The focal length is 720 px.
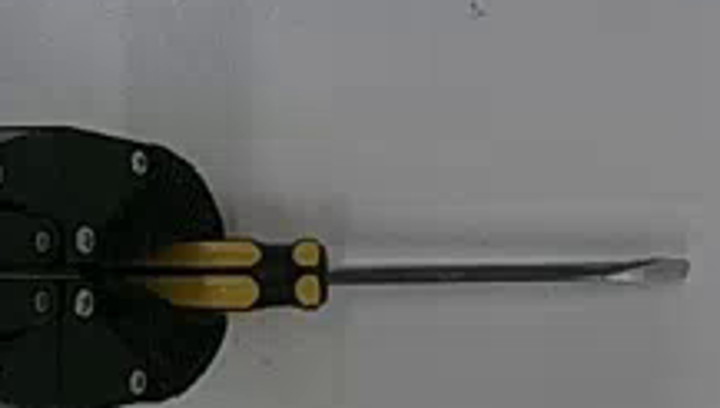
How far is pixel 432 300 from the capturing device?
0.675 feet

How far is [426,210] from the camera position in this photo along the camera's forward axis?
203 mm

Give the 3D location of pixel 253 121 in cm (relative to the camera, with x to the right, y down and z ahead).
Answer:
(-2.8, -2.2, 20.2)

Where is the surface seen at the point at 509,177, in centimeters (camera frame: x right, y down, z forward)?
(4.2, -0.7, 20.0)

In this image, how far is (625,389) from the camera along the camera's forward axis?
0.672 feet

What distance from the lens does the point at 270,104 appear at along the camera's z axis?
20.2cm

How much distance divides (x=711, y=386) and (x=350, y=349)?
11.0 cm

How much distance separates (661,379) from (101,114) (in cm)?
17.6

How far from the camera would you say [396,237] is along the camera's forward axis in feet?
0.670

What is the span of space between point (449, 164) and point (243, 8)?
6.8 centimetres

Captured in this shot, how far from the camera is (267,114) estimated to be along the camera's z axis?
0.661 feet

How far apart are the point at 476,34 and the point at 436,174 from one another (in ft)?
0.128

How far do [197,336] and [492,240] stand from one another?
8.4 centimetres

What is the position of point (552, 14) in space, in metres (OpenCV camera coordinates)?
(0.053, -0.051, 0.196)

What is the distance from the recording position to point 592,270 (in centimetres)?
20.4

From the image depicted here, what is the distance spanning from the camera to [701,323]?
0.667 feet

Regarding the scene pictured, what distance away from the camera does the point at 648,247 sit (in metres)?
0.203
